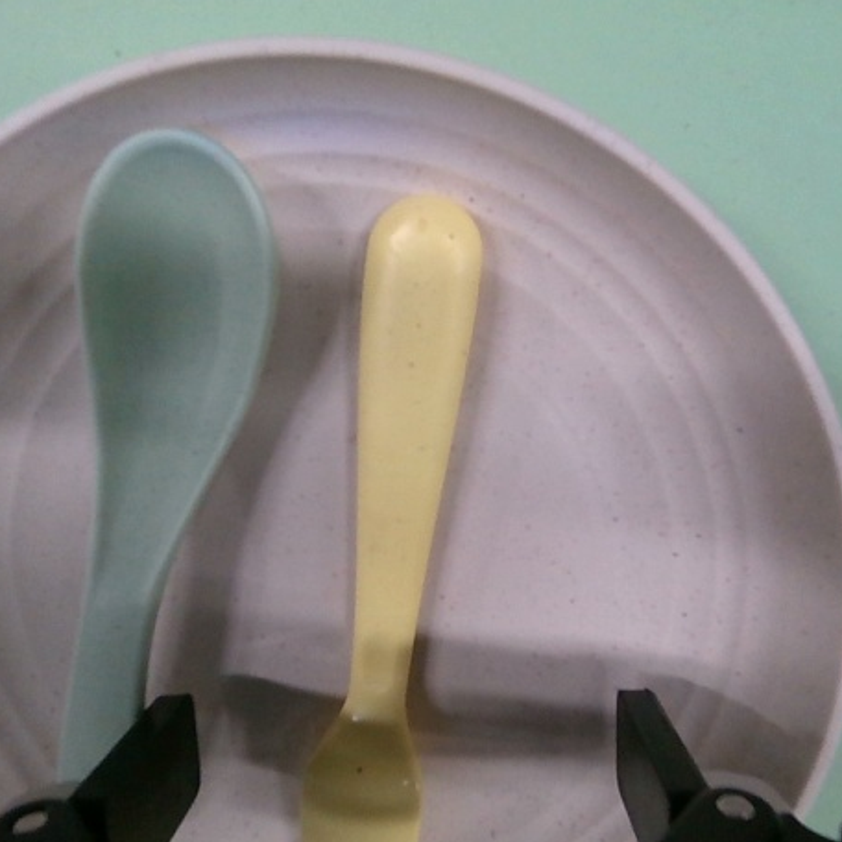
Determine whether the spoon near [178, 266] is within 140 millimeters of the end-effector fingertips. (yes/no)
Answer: yes
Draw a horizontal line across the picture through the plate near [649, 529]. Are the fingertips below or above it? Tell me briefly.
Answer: In the picture, the fingertips are below the plate near [649, 529].
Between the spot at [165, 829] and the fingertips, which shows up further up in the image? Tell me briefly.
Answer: In the image, the fingertips appear further up.
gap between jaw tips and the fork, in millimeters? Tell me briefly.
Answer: The fingertips are 21 millimeters from the fork.
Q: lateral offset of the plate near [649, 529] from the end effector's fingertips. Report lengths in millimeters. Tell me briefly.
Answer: Roughly 52 millimeters right.
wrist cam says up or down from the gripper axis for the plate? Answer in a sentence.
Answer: It has to go up to point at the plate.
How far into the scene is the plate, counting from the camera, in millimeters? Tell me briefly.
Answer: Close to 150 millimeters.
